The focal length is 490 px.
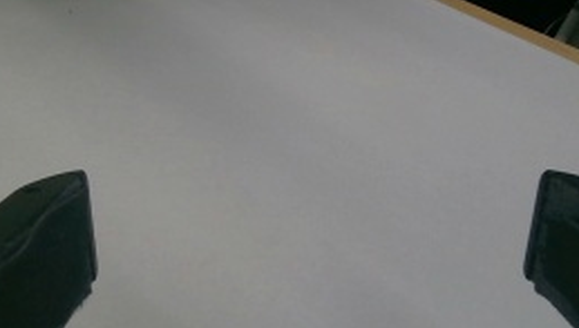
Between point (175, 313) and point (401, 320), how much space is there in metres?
0.077

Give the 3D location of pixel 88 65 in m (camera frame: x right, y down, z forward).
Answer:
(-0.106, -0.052, 0.250)

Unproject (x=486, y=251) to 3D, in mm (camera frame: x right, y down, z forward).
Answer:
(82, 36, 206)

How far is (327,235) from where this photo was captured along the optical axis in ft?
0.635

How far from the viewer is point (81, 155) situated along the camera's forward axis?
199 millimetres

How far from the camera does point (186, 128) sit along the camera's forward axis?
0.744 feet

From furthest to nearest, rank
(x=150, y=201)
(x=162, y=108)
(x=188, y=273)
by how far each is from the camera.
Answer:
(x=162, y=108), (x=150, y=201), (x=188, y=273)

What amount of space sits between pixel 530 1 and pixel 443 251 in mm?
1649

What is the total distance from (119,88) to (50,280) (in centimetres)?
18.4

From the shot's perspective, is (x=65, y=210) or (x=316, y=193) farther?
(x=316, y=193)

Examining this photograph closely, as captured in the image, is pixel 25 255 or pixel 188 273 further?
pixel 188 273

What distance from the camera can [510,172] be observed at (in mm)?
253

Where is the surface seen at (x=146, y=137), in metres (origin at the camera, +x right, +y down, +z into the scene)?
(-0.065, -0.012, 0.216)

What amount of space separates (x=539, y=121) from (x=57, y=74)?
10.89 inches

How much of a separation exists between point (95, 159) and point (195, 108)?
6.0 cm

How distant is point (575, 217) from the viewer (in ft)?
0.264

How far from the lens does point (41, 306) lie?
7.0cm

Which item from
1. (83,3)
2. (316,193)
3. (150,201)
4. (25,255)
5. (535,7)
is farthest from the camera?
(535,7)

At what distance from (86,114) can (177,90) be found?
0.049 metres

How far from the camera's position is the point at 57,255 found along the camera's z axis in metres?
0.074

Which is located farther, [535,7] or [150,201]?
[535,7]

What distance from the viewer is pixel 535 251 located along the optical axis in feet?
0.299

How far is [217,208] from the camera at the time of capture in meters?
0.192
